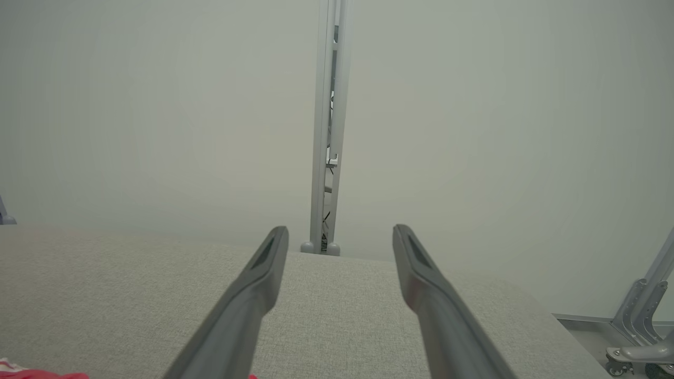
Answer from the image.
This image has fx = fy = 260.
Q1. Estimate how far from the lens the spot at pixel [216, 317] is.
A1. Roughly 65 millimetres.

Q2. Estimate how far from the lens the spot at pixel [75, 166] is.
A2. Roughly 692 millimetres.

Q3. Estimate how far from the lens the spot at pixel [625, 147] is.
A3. Roughly 608 millimetres.

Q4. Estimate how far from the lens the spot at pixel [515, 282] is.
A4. Roughly 751 millimetres.

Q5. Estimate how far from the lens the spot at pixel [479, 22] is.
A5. Roughly 549 millimetres.

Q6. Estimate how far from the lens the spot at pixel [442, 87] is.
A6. Roughly 596 millimetres.

